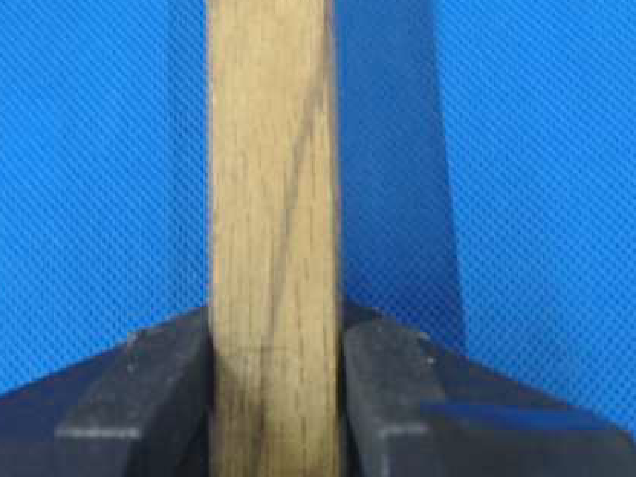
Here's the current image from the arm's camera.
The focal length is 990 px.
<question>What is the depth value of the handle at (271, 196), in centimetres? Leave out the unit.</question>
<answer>12.2</answer>
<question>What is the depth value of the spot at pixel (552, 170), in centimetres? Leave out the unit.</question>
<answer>15.2</answer>
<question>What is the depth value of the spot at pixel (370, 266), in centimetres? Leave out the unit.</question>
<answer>15.3</answer>
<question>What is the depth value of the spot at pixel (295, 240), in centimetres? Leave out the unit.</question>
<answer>12.2</answer>
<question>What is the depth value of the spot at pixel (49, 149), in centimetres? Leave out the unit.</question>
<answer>15.3</answer>
